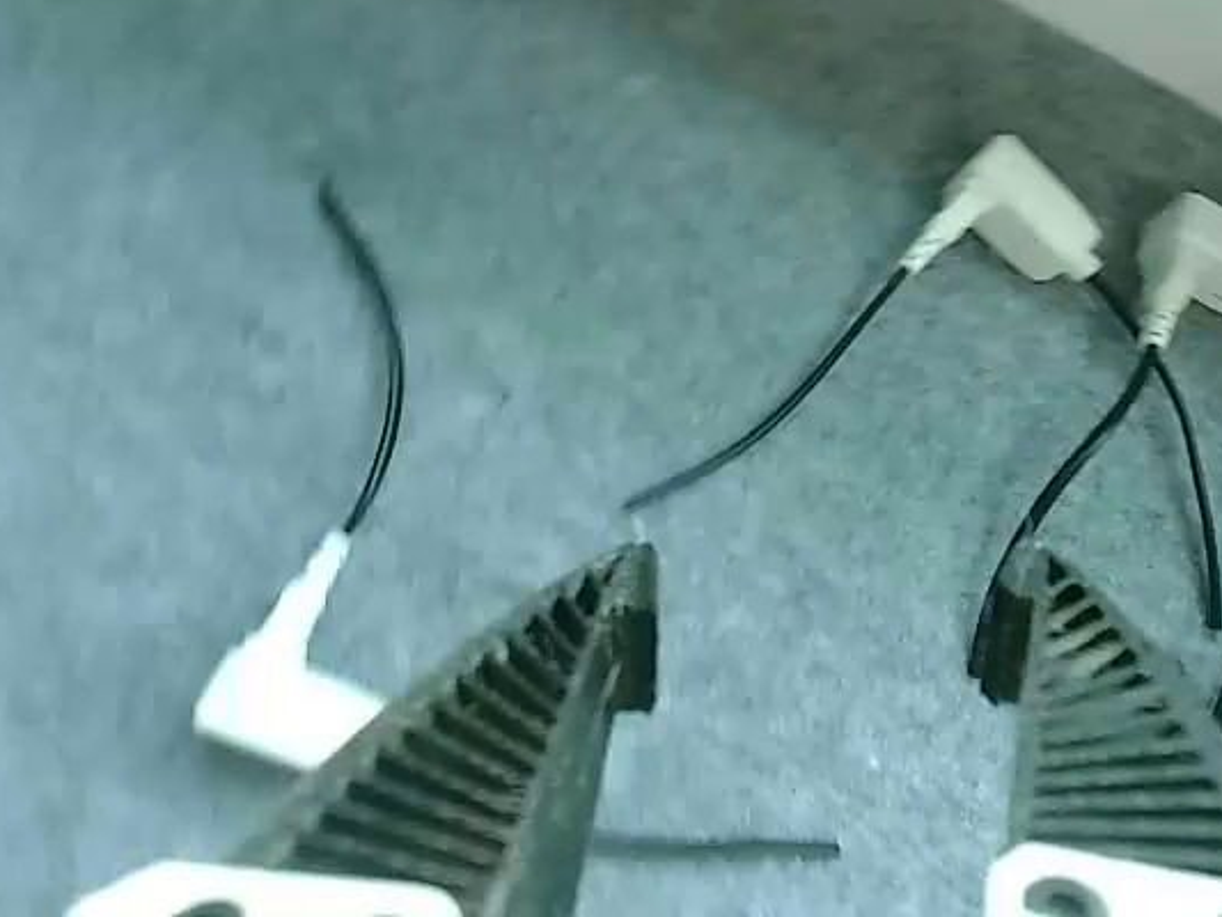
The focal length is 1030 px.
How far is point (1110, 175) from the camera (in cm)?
39.0
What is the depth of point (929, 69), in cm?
39.2
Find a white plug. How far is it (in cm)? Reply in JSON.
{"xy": [1003, 196], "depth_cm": 35.2}
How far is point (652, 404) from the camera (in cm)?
33.8
